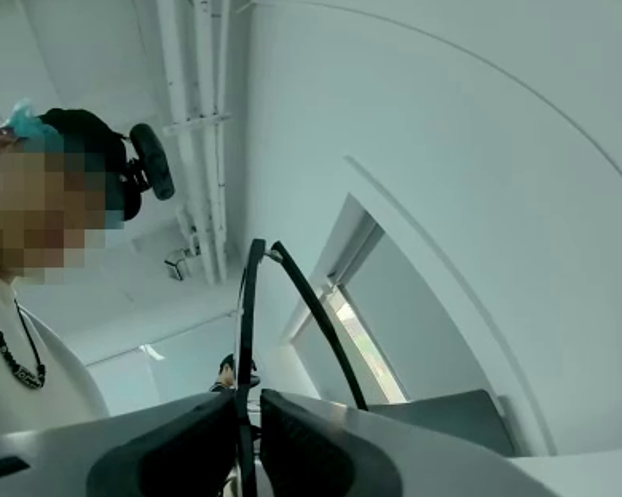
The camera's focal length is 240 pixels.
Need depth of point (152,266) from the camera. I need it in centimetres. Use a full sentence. Point (152,266) is at a depth of 257.6 cm.
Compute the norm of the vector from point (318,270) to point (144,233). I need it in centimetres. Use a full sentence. The 3D distance between point (318,270) and point (144,233) comes to 234.6 cm.
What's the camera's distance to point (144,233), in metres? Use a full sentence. In camera coordinates, point (144,233) has a depth of 2.495 m.
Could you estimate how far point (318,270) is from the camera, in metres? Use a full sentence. Point (318,270) has a depth from the camera of 1.431 m.
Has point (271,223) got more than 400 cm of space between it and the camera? No.
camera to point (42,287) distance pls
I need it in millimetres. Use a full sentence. The range from the camera to point (42,287) is 1780 mm.
